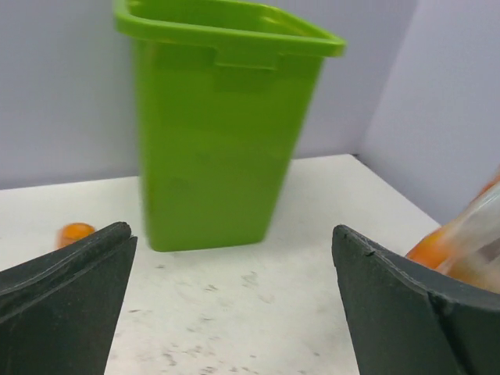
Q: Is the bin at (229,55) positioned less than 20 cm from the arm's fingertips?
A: no
